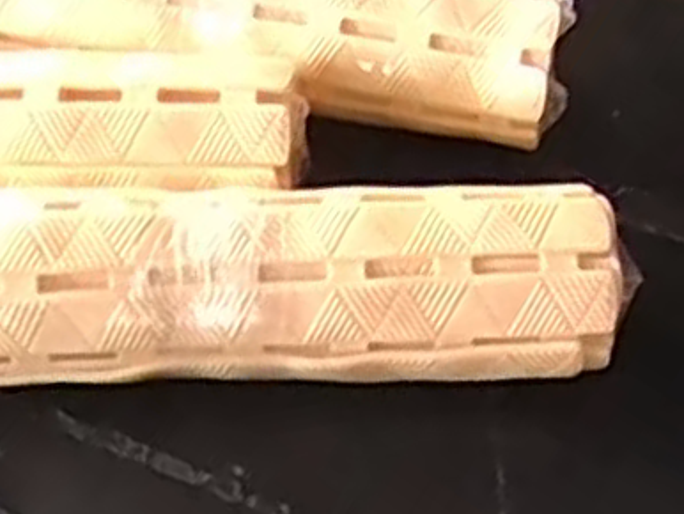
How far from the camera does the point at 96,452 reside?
526 millimetres

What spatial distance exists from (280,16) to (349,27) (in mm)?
35

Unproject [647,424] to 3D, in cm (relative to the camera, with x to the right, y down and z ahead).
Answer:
(13.3, 7.3, 51.5)

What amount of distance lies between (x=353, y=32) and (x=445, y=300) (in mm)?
153

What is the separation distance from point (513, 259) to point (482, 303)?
22mm

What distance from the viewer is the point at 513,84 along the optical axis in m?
0.559

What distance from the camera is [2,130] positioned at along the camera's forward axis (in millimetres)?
535

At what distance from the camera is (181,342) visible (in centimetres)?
49.6

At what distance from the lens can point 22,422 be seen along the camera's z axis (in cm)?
53.2

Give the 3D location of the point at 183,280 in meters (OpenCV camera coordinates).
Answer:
(-0.064, 0.009, 0.485)

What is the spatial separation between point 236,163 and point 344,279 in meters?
0.083

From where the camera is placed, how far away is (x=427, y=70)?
565 millimetres

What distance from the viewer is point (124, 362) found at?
503 mm

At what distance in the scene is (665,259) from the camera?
56.2 centimetres

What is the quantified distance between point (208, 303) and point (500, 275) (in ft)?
0.393

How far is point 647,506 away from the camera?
1.639 feet

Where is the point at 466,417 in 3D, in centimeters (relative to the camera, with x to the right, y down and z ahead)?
(5.5, 7.0, 52.3)
